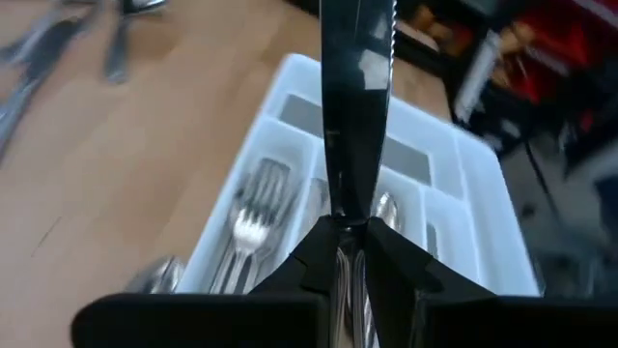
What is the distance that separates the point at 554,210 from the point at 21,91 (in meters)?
2.371

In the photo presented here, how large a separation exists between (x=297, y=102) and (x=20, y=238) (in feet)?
0.948

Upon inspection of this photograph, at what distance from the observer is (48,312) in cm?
19.1

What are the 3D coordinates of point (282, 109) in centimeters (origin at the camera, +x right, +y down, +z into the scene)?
(-3.5, -8.1, 37.4)

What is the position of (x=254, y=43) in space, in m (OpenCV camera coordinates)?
(-0.081, -0.188, 0.440)

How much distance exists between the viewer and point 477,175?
1.332 feet

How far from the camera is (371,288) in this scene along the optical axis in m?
0.086

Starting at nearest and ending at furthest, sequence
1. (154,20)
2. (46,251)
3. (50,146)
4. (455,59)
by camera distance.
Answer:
(46,251) < (50,146) < (154,20) < (455,59)

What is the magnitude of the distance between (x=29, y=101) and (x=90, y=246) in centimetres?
14.7

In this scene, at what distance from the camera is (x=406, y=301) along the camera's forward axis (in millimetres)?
62

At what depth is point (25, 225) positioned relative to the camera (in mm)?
212

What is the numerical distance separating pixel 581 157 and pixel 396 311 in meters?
2.521

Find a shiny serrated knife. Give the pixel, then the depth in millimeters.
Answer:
(355, 106), 80 millimeters

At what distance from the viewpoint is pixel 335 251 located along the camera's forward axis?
0.077m

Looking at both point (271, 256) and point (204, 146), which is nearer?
point (271, 256)

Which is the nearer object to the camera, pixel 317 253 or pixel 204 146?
pixel 317 253

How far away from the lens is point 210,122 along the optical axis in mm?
328

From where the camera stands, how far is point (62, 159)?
0.247m
